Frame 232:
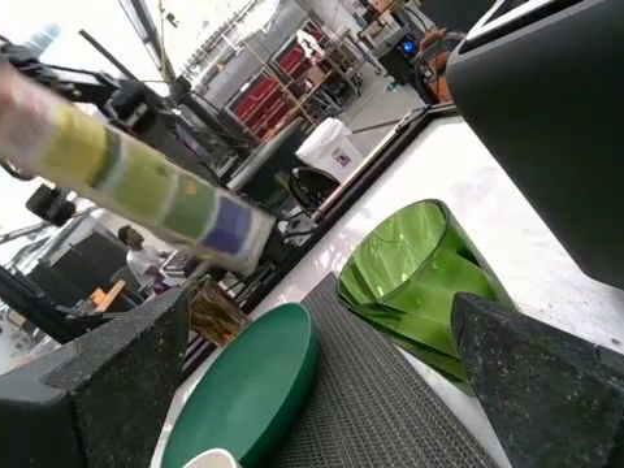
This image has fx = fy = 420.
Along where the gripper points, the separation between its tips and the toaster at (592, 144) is 3.1 inches.
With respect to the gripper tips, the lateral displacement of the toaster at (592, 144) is 4.6 inches right.
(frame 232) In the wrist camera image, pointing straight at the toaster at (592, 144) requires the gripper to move up.
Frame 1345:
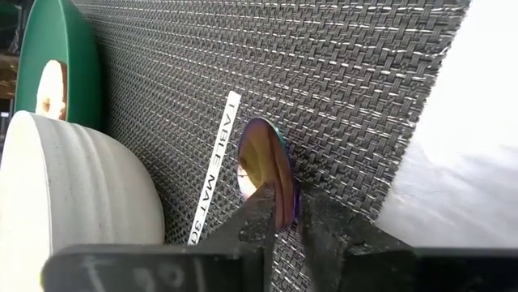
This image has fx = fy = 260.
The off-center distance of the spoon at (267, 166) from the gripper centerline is 0.3 inches left.
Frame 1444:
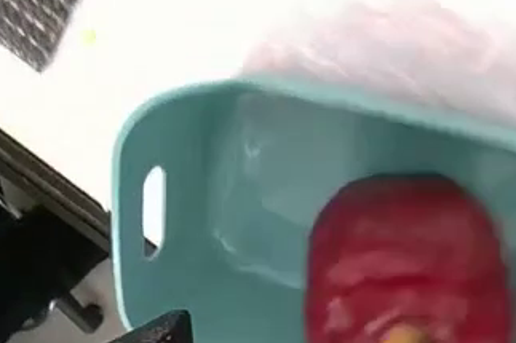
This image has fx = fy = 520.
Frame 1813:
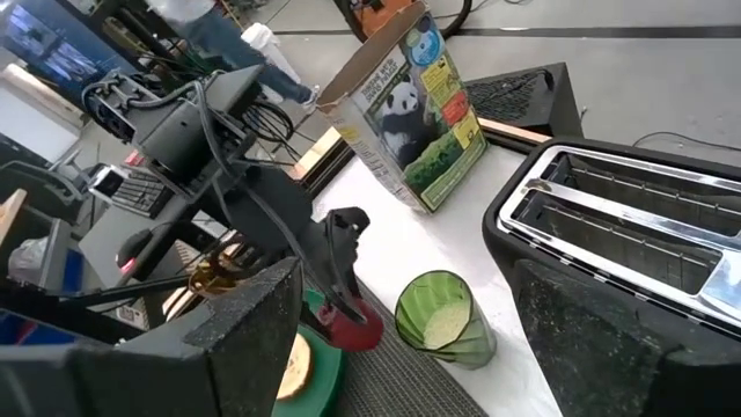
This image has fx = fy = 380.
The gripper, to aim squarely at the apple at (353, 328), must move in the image down.
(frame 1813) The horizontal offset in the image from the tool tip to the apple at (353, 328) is 1.3 inches left.
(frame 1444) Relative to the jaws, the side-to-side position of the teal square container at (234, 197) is 1.8 inches left.
